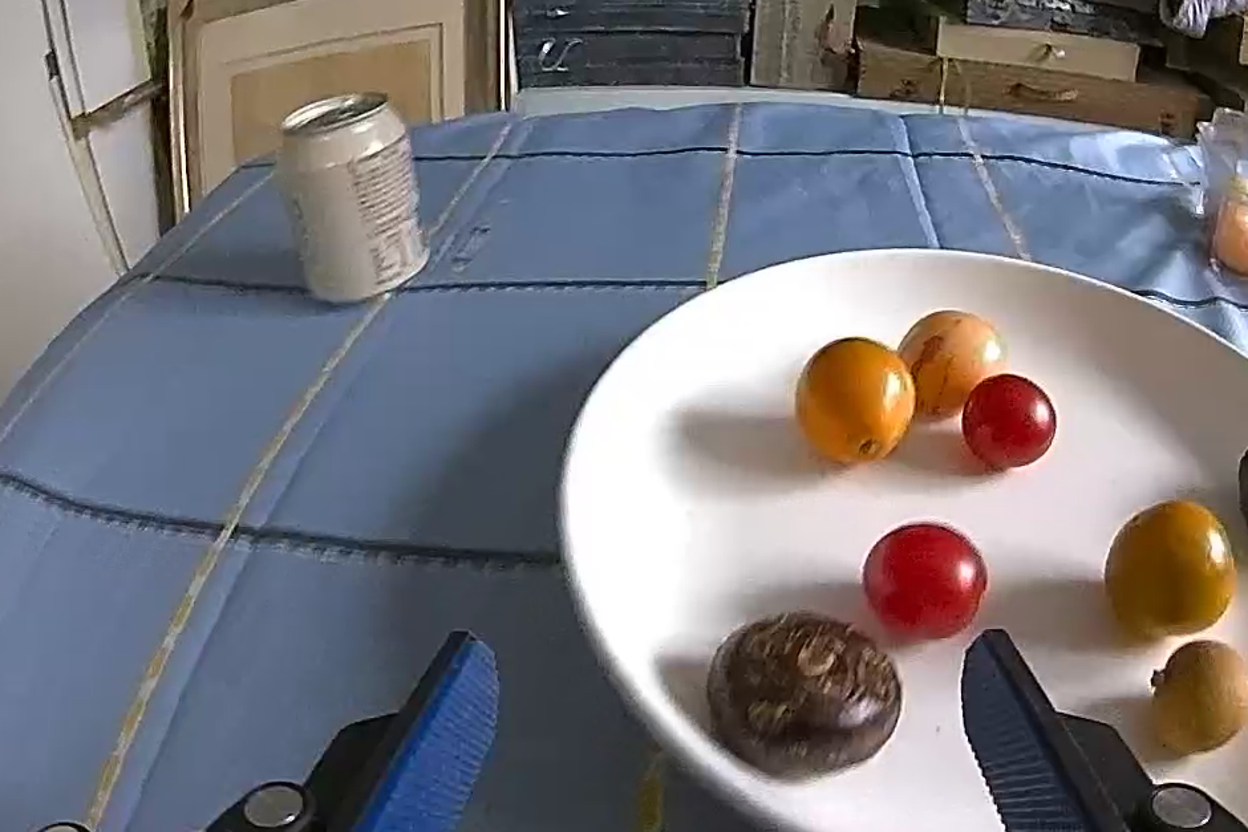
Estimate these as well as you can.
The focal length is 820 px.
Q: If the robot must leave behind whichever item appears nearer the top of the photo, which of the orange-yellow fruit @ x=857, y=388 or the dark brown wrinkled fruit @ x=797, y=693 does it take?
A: the dark brown wrinkled fruit
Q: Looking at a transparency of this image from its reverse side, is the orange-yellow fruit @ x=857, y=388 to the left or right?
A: left
